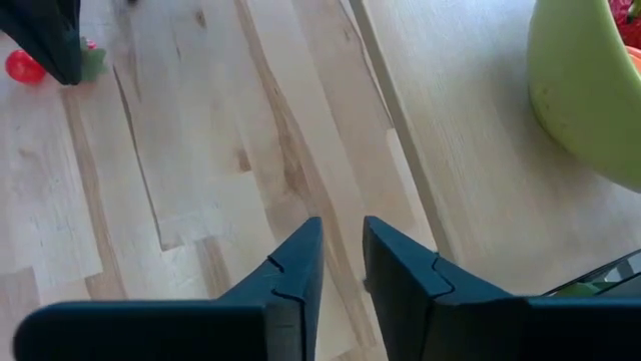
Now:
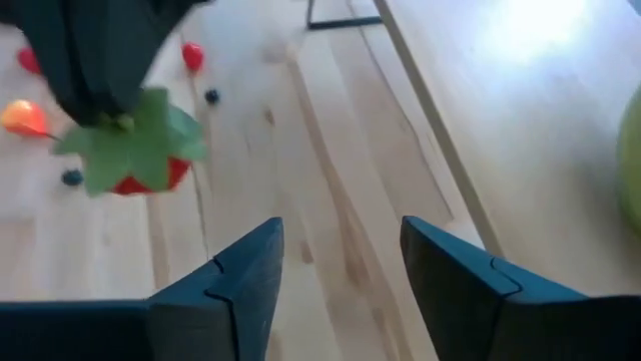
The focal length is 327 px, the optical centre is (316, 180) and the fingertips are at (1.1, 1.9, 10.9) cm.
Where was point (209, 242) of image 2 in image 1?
[142, 155]
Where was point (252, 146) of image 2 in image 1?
[182, 51]
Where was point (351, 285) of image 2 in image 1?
[289, 191]
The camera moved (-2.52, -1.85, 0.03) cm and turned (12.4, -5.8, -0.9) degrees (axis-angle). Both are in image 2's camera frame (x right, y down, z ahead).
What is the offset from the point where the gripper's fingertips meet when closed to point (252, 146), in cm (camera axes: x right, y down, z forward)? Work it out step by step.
Match in image 1: (182, 51)
Lens distortion: small
Corrected for the turn = (182, 51) rotated by (-12.4, 5.8, 0.9) degrees = (227, 129)
Disparity in x = 227 - 252 = -25 px
Pixels from centre = 227 - 316 = -89 px
Depth = (focal length * move right - pixels from centre * move ahead) / disparity = (327 * (-2.52) - (-89) * 0.03) / (-25) = (-824.04 - (-2.67)) / (-25) = -821.37 / (-25) = 32.9 cm
Right of the camera = (x - centre x) * depth / focal length = (252 - 316) * 32.9 / 327 = -6.4 cm
Down from the camera = (y - centre y) * depth / focal length = (146 - 180) * 32.9 / 327 = -3.4 cm
Offset = (right, down, depth) - fingertips = (-6.4, -3.4, 32.9) - (1.1, 1.9, 10.9) = (-7.5, -5.3, 22.0) cm
Would closing now pinch that exact spot? no
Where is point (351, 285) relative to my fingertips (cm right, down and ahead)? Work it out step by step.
Match in image 1: (289, 191)
Lens distortion: small
Corrected for the turn = (289, 191) rotated by (-12.4, 5.8, 0.9) degrees = (321, 263)
Disparity in x = 321 - 351 = -30 px
Pixels from centre = 321 - 316 = 5 px
Depth = (focal length * move right - pixels from centre * move ahead) / disparity = (327 * (-2.52) - 5 * 0.03) / (-30) = (-824.04 - 0.15) / (-30) = -824.19 / (-30) = 27.5 cm
Right of the camera = (x - centre x) * depth / focal length = (351 - 316) * 27.5 / 327 = 2.9 cm
Down from the camera = (y - centre y) * depth / focal length = (285 - 180) * 27.5 / 327 = 8.8 cm
Offset = (right, down, depth) - fingertips = (2.9, 8.8, 27.5) - (1.1, 1.9, 10.9) = (1.8, 6.9, 16.6) cm
Would closing now pinch that exact spot? no
